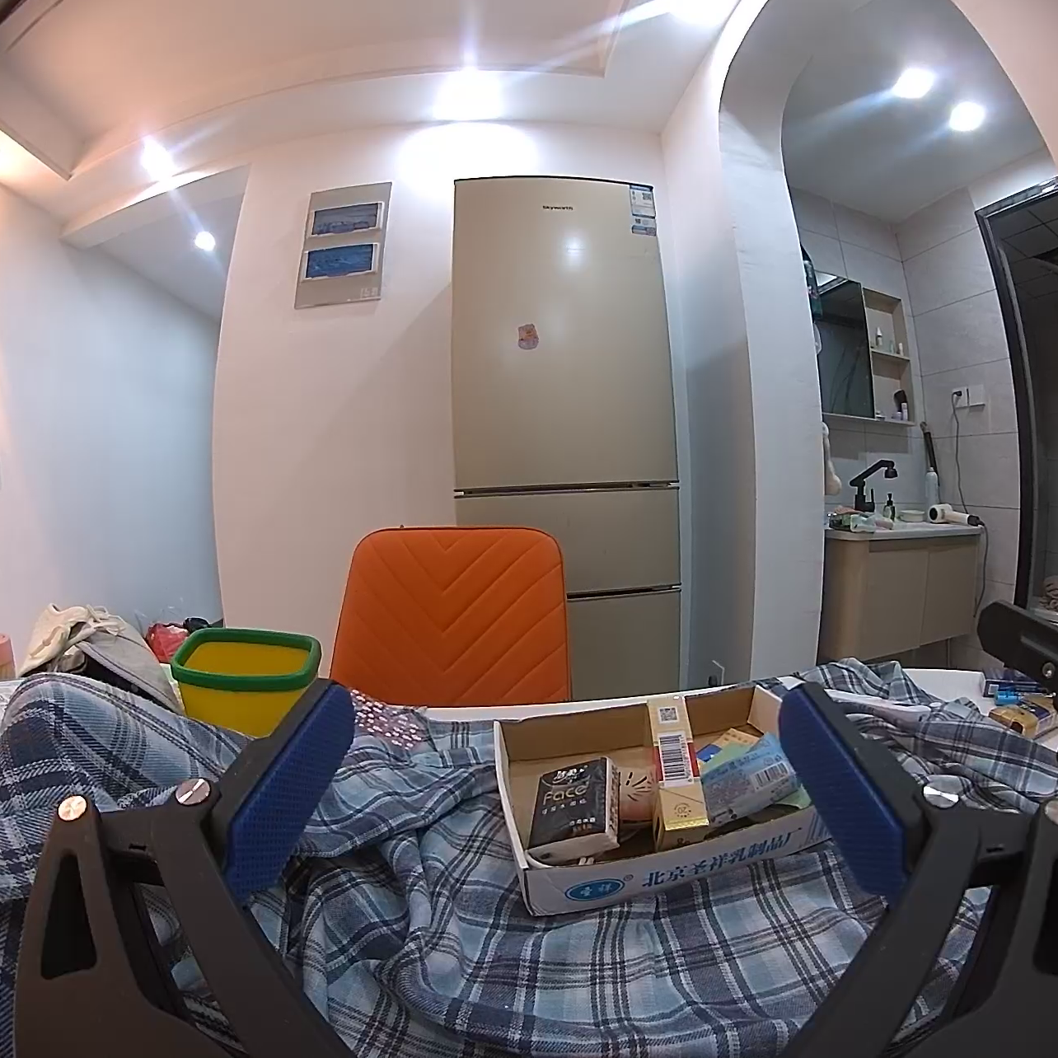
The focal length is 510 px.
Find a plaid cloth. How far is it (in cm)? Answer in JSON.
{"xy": [397, 915], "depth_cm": 19.7}
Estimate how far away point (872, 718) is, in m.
0.371
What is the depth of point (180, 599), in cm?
254.5
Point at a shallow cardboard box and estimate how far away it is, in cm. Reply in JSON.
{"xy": [539, 743], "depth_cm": 39.2}
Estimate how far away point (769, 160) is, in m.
1.206
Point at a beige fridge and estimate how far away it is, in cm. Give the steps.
Location: (562, 382)
Edges: (454, 440), (674, 434)
Size in the image = √((674 - 454)² + (440 - 434)²) = 220 px
Physical size ≈ 51.1 cm
Depth = focal length · physical size / size in the image = 510 · 51.1 / 220 = 118.5 cm
